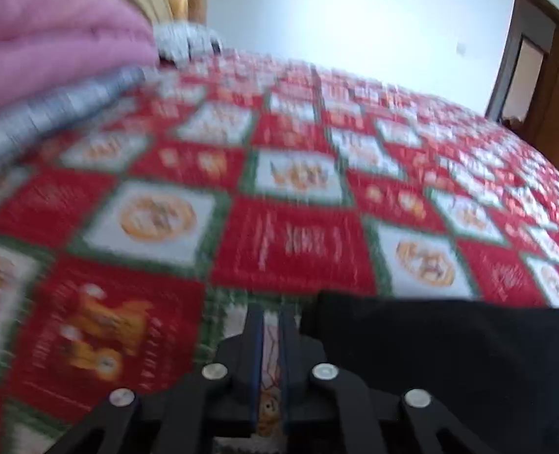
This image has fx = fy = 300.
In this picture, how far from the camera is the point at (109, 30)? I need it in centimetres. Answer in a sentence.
In camera coordinates, the point at (109, 30) has a depth of 33.7 centimetres.
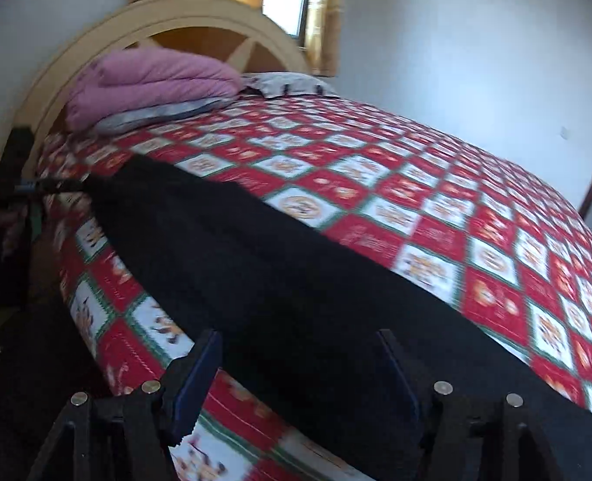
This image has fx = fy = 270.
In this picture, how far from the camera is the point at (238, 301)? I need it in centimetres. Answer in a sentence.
In camera coordinates, the point at (238, 301) has a depth of 21.7 centimetres.
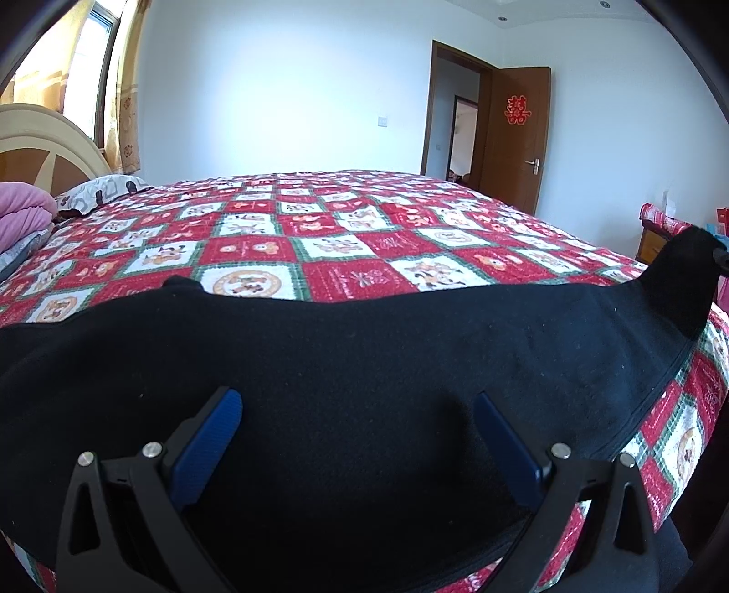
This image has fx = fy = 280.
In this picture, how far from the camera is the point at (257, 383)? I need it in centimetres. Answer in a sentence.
In camera coordinates, the point at (257, 383) has a depth of 10.8 centimetres.
